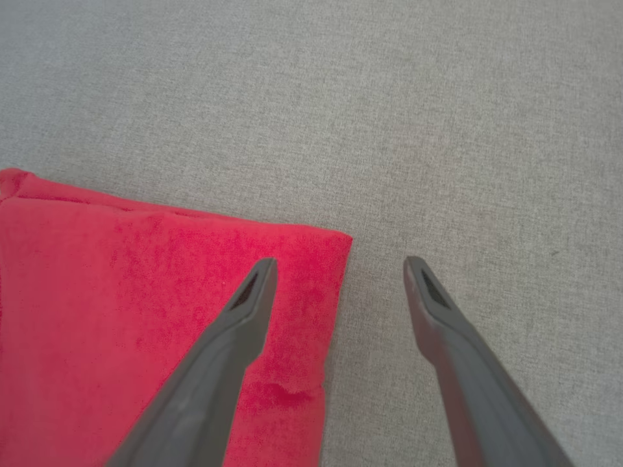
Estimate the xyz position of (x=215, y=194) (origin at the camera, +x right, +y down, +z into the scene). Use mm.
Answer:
(-58, -23, 207)

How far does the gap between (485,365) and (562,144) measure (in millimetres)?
177

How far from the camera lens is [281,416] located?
15.7 cm

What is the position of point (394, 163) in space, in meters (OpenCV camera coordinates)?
(0.050, -0.042, 0.190)

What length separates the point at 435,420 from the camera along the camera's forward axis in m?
0.149

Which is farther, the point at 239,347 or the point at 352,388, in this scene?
the point at 352,388

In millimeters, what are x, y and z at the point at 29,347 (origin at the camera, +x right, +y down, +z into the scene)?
(-157, 64, 188)

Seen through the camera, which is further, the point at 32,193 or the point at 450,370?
the point at 32,193

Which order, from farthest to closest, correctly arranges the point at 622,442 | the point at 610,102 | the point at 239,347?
1. the point at 610,102
2. the point at 622,442
3. the point at 239,347

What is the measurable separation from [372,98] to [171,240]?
0.147m

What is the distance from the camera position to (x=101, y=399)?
0.545ft

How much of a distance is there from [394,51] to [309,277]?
0.543ft

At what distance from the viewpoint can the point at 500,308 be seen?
0.507 ft

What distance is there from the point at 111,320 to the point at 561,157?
0.877ft

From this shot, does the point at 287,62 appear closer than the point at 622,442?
No

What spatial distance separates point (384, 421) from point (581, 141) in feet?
0.645

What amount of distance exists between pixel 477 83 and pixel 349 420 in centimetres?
21.5

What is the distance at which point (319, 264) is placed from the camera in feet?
0.543

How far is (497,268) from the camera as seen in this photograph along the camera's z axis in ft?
0.526

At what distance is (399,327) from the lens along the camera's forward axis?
163 mm

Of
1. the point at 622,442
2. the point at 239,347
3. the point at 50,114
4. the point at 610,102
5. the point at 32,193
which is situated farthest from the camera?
the point at 50,114

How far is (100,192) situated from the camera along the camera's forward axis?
220mm

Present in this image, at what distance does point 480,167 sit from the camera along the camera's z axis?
7.06 inches
